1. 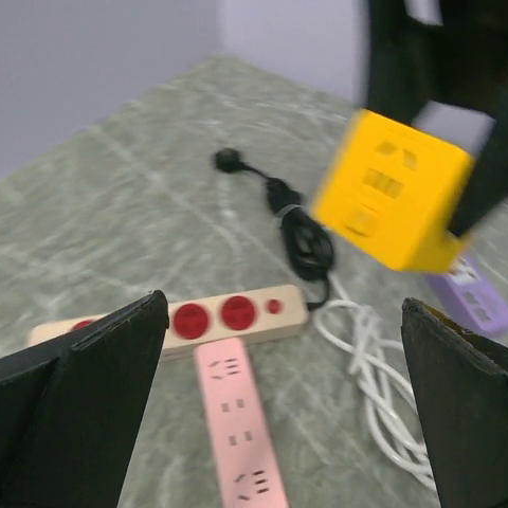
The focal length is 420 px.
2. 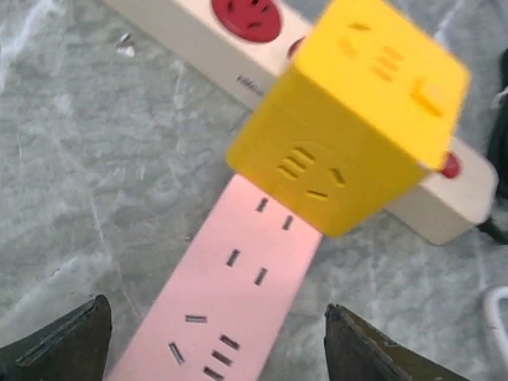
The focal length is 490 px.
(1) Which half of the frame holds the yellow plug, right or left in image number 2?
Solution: Right.
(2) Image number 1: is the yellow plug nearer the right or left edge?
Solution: Right.
